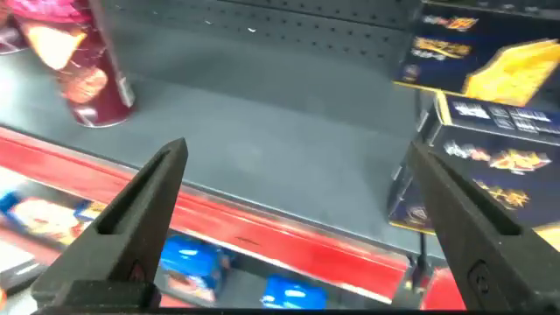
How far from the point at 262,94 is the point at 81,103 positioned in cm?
19.2

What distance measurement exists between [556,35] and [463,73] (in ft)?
0.296

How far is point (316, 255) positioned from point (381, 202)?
0.236ft

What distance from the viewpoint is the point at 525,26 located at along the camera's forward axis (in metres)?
0.317

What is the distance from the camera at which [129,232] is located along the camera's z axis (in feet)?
0.247

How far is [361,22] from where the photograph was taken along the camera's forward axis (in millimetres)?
404

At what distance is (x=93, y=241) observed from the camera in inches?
2.84

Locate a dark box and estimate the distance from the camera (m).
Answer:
(503, 166), 0.168 m

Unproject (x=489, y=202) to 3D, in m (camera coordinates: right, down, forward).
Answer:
(0.064, 0.014, 0.086)

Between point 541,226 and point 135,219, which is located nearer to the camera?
point 135,219

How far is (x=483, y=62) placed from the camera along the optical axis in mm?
351

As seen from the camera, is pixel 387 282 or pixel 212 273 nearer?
pixel 387 282

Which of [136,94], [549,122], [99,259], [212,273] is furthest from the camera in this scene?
[212,273]

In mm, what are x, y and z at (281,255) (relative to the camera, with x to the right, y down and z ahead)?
(2, 84, 244)

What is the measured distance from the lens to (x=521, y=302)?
0.211ft

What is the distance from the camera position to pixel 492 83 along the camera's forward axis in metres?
0.363

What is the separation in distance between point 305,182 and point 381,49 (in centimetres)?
27.4

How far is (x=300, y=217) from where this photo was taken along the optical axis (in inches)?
9.22
